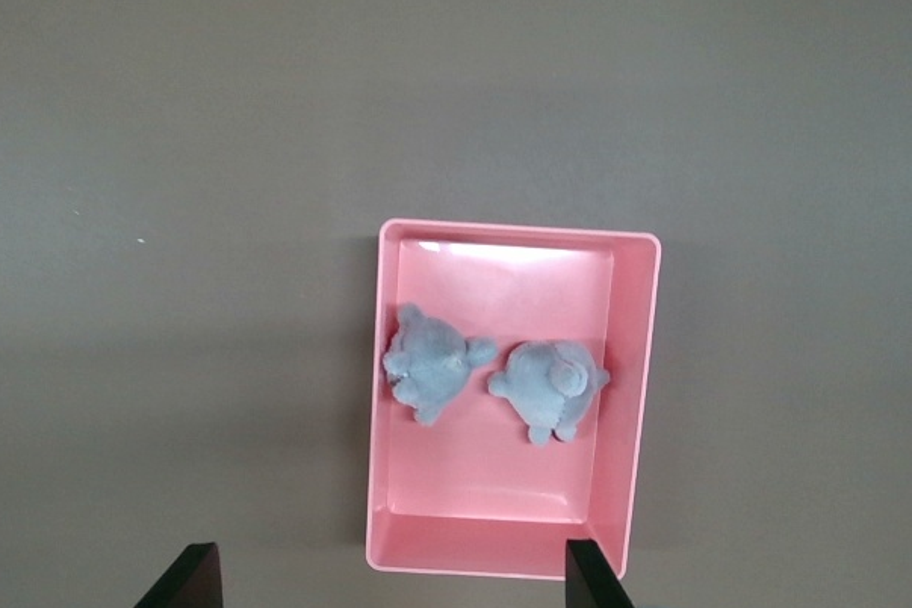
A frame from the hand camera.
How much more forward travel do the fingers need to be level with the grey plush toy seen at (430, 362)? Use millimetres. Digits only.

373

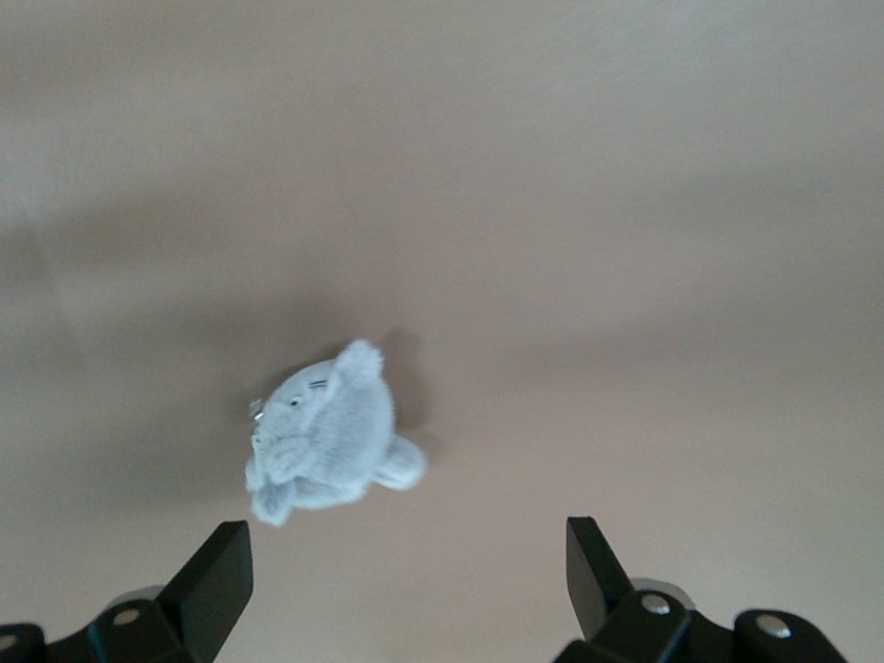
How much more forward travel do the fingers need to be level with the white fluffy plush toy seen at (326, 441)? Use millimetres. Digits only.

158

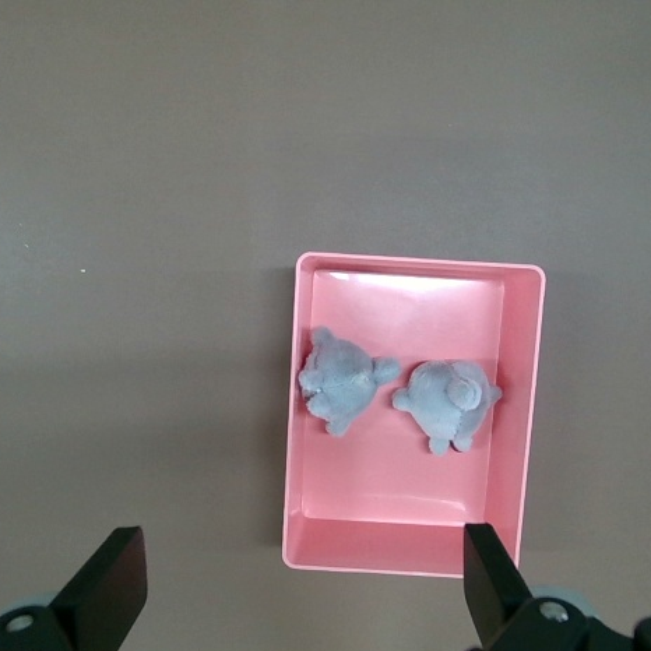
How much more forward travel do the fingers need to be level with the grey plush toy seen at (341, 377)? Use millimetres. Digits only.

389

